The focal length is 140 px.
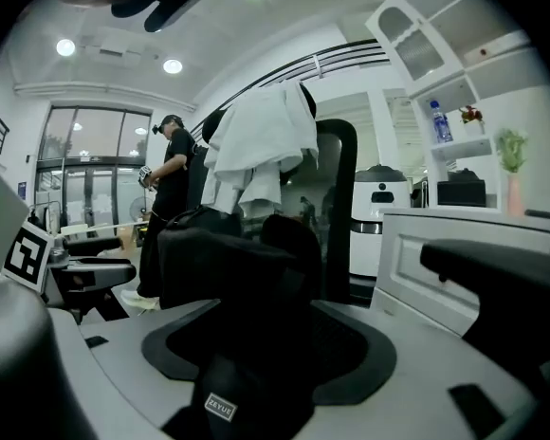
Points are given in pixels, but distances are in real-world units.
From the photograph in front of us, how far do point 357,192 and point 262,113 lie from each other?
1.006m

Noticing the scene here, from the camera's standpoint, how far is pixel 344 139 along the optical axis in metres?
0.317

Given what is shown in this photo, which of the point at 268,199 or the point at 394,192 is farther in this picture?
the point at 394,192

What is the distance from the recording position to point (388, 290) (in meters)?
0.315

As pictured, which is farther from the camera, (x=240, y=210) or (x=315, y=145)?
(x=240, y=210)

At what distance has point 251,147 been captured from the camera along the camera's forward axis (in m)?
0.260

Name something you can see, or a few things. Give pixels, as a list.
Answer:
- plant [509, 155]
- small label [220, 405]
- bottle [441, 122]

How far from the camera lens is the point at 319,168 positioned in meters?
0.324

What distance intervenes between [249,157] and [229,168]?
44 millimetres

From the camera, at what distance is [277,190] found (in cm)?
27.8

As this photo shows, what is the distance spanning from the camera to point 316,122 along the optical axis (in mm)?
363

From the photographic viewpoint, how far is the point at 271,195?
268mm

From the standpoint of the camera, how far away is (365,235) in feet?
3.249

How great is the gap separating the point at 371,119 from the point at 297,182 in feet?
11.546

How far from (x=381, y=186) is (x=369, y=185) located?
0.093 meters

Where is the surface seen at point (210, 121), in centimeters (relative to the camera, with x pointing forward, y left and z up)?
(40.5, 20.8, 33.1)

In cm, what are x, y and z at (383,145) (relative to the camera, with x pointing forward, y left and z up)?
(148.6, -137.2, 95.5)
